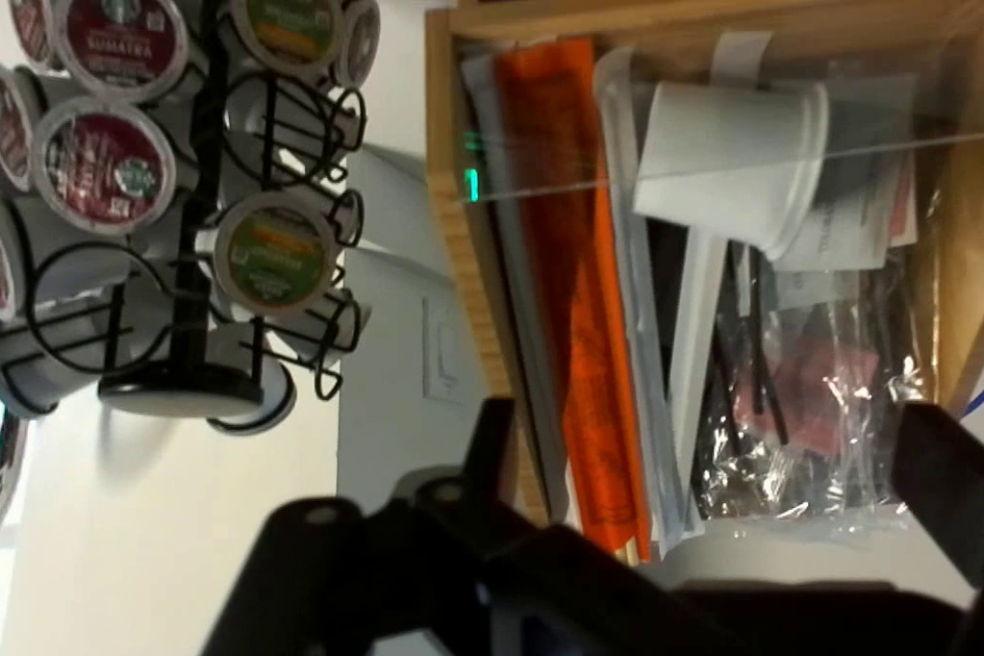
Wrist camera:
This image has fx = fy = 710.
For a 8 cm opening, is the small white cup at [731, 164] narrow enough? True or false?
True.
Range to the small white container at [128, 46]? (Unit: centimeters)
Approximately 28.4 cm.
